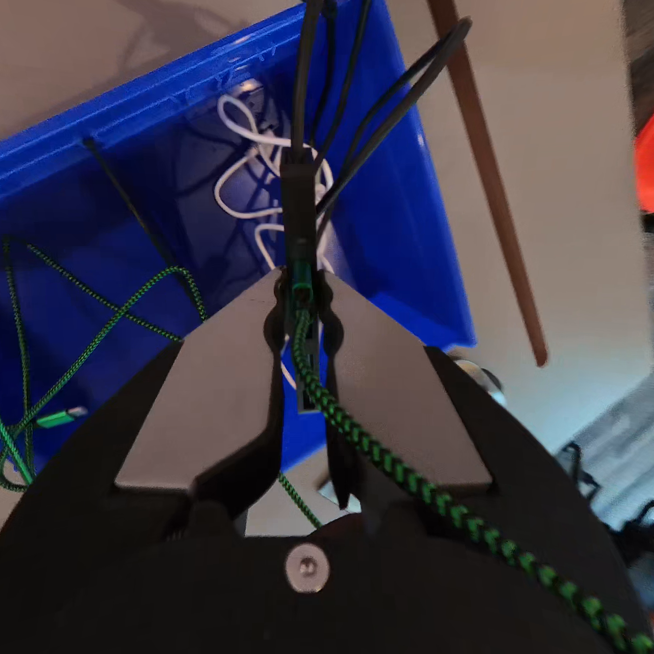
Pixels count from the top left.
The estimated depth of the surface at x=138, y=5 from the camera is 20.4cm.
As the crow flies, the surface at x=66, y=58 to the surface at x=645, y=360 is 70.7cm.
By my estimate, the surface at x=292, y=446 is 24.6cm from the camera.
Of the surface at x=274, y=417 and the surface at x=66, y=58, the one sitting further away is the surface at x=66, y=58.
Along the optical axis, the surface at x=645, y=360 lies beyond the surface at x=442, y=514 by 48.5cm.
The estimated depth of the surface at x=498, y=1 from the camera is 28.6cm.
The distance of the surface at x=292, y=446 from the surface at x=138, y=5 is about 28.1cm.
